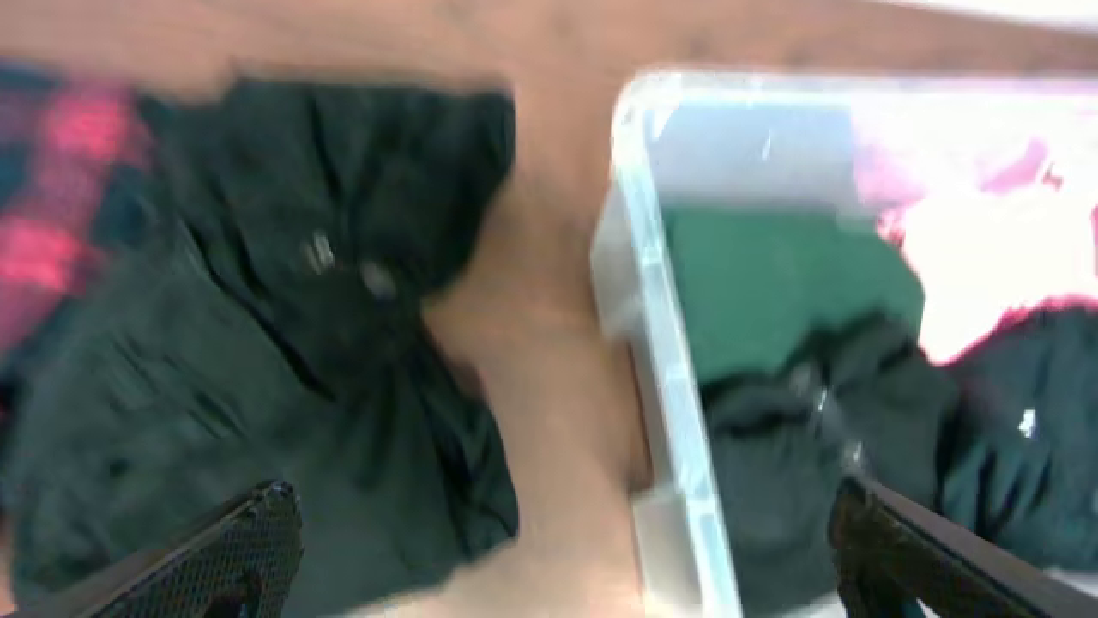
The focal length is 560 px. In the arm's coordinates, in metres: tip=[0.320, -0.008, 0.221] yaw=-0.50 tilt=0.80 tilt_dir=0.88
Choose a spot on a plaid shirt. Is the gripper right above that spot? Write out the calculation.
Plaid shirt: at (74, 136)
Going straight down, the gripper lands at: (473, 500)
Offset right in the image ≈ -0.212 m
Offset up in the image ≈ 0.171 m
Image right, in the arm's axes = (cos(yaw), sin(yaw)) = (cos(-0.50), sin(-0.50)) = (0.878, -0.479)
Image up, in the arm's axes = (-sin(yaw), cos(yaw)) = (0.479, 0.878)
Move = offset right * image right + offset up * image up = -0.212 * (0.878, -0.479) + 0.171 * (0.479, 0.878) = (-0.104, 0.252) m
New position = tip + move = (0.320, -0.008) + (-0.104, 0.252) = (0.216, 0.244) m
Distance to move = sqrt((-0.104)^2 + 0.252^2) = 0.273 m
Lined up (within 0.02 m)? 0.273 >= 0.02, so no
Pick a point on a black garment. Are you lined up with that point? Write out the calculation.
Black garment: at (249, 369)
Going straight down, the gripper lands at: (473, 500)
Offset right in the image ≈ -0.105 m
Offset up in the image ≈ 0.054 m
Image right, in the arm's axes = (cos(yaw), sin(yaw)) = (cos(-0.50), sin(-0.50)) = (0.878, -0.479)
Image up, in the arm's axes = (-sin(yaw), cos(yaw)) = (0.479, 0.878)
Move = offset right * image right + offset up * image up = -0.105 * (0.878, -0.479) + 0.054 * (0.479, 0.878) = (-0.066, 0.098) m
New position = tip + move = (0.320, -0.008) + (-0.066, 0.098) = (0.254, 0.090) m
Distance to move = sqrt((-0.066)^2 + 0.098^2) = 0.118 m
Lined up (within 0.02 m)? 0.118 >= 0.02, so no
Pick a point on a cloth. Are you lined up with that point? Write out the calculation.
Cloth: at (783, 273)
Going straight down, the gripper lands at: (473, 500)
Offset right in the image ≈ 0.167 m
Offset up in the image ≈ 0.124 m
Image right, in the arm's axes = (cos(yaw), sin(yaw)) = (cos(-0.50), sin(-0.50)) = (0.878, -0.479)
Image up, in the arm's axes = (-sin(yaw), cos(yaw)) = (0.479, 0.878)
Move = offset right * image right + offset up * image up = 0.167 * (0.878, -0.479) + 0.124 * (0.479, 0.878) = (0.206, 0.029) m
New position = tip + move = (0.320, -0.008) + (0.206, 0.029) = (0.526, 0.021) m
Distance to move = sqrt(0.206^2 + 0.029^2) = 0.208 m
Lined up (within 0.02 m)? 0.208 >= 0.02, so no
